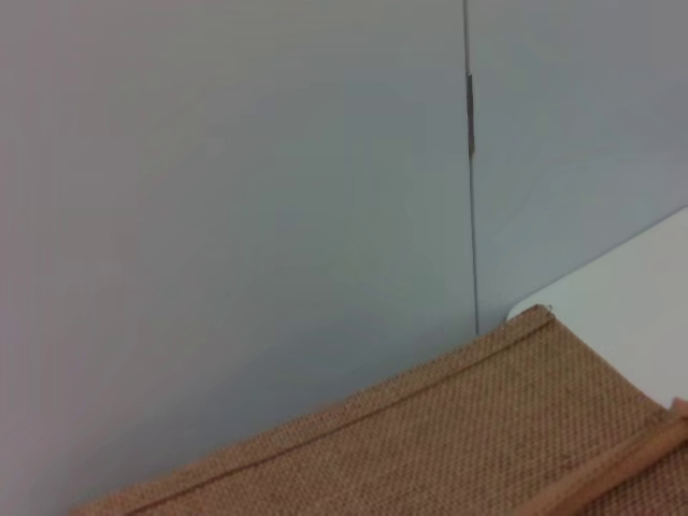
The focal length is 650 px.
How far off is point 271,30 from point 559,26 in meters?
0.203

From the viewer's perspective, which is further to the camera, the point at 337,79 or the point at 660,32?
the point at 660,32

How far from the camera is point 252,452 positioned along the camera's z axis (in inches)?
11.19

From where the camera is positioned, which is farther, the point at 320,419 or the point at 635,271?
the point at 635,271

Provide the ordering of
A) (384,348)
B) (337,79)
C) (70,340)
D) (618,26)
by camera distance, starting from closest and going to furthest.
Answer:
(70,340), (337,79), (384,348), (618,26)

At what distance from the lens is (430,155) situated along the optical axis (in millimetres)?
349

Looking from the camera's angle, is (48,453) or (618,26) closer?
(48,453)

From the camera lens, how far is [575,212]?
0.450m

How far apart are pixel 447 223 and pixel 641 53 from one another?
210mm

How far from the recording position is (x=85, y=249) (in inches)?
9.97

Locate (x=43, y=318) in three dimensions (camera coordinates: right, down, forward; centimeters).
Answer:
(-11.1, 2.2, 25.1)

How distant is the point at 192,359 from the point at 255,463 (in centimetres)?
5.4

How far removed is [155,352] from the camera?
28.3cm

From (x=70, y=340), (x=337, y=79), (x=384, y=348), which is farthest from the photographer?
(x=384, y=348)

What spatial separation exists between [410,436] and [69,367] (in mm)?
146

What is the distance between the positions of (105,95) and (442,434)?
19.6 centimetres

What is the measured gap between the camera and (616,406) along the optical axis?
29.8cm

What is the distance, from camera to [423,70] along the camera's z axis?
1.091ft

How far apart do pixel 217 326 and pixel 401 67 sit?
154 millimetres

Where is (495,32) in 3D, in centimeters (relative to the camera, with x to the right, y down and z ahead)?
(8.6, -12.4, 36.0)

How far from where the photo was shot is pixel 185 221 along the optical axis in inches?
10.79

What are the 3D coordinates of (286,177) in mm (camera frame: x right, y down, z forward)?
(-23, -38, 297)

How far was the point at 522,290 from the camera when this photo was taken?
43.3 centimetres
